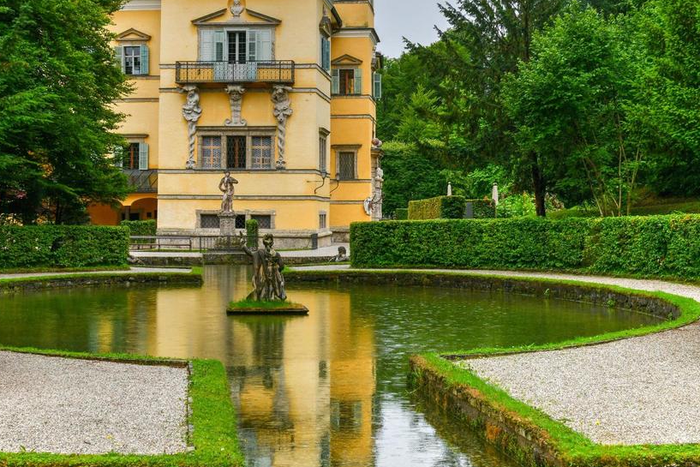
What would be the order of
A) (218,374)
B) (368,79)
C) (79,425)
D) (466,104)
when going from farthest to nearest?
(368,79) > (466,104) > (218,374) > (79,425)

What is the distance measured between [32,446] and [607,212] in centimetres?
3480

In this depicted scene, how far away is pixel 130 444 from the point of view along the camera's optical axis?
27.9 feet

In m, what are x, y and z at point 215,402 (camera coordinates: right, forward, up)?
(-1.22, 10.25, -1.52)

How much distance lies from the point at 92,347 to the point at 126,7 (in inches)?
1542

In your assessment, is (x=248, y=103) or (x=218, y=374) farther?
(x=248, y=103)

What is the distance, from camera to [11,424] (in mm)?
9168

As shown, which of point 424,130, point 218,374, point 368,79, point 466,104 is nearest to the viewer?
point 218,374

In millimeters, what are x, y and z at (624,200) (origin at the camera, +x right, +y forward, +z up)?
(9942, 41774, 1213)

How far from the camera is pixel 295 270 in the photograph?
31.2 meters

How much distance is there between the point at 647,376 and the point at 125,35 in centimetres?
4346

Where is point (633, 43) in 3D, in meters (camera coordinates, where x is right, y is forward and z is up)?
(9.38, 37.73, 6.32)

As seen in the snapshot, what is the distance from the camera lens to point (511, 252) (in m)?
32.0

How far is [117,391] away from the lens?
11.0 meters

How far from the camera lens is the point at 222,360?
14.8 metres

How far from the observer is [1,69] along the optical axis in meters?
23.5

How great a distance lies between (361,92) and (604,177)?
17.4 metres

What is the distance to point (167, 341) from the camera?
54.3ft

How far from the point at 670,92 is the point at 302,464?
1240 centimetres

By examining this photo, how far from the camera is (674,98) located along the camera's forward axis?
19096 millimetres

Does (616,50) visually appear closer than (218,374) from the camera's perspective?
No

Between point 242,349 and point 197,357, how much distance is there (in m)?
1.31

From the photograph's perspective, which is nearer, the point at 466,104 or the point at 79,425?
the point at 79,425
